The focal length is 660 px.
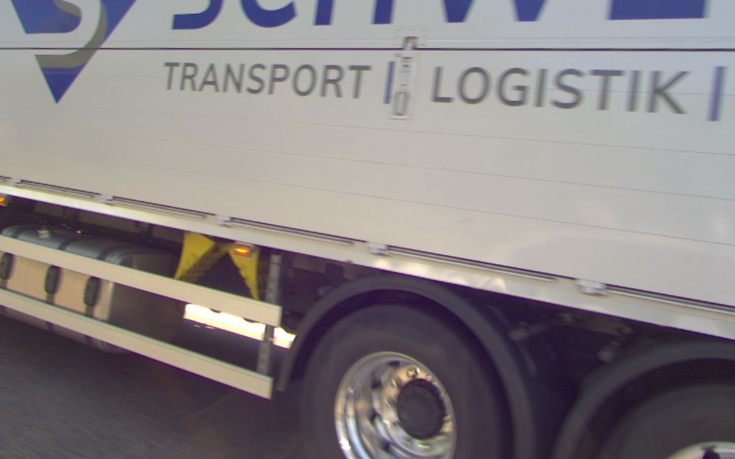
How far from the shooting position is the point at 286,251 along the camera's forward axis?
326cm

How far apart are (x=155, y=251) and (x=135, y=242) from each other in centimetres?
38

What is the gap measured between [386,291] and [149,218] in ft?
5.21

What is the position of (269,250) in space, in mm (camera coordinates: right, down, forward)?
(-489, 101, 3323)

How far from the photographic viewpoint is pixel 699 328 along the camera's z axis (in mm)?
2250

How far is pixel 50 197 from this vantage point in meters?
4.28

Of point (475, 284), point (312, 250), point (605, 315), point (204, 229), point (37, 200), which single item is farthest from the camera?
point (37, 200)

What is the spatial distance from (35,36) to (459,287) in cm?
345

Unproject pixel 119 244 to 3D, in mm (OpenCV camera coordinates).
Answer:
(-1733, 99, 4632)

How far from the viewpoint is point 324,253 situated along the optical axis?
3.16 metres

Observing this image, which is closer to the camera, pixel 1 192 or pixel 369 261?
pixel 369 261

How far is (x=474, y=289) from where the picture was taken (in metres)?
2.74

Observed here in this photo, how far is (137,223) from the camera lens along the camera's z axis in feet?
12.6

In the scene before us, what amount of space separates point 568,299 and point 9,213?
4052 millimetres

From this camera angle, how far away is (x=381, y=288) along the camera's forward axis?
300 centimetres

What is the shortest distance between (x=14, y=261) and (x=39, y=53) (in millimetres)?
1359

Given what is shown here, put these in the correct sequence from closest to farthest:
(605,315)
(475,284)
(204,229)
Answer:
1. (605,315)
2. (475,284)
3. (204,229)

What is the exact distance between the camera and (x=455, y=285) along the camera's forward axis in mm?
2788

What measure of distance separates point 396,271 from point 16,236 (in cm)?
299

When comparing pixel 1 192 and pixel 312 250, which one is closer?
pixel 312 250

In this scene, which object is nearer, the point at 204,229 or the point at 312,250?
the point at 312,250

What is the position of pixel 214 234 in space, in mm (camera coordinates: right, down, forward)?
(-812, 26, 3514)

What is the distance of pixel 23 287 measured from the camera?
4527 mm
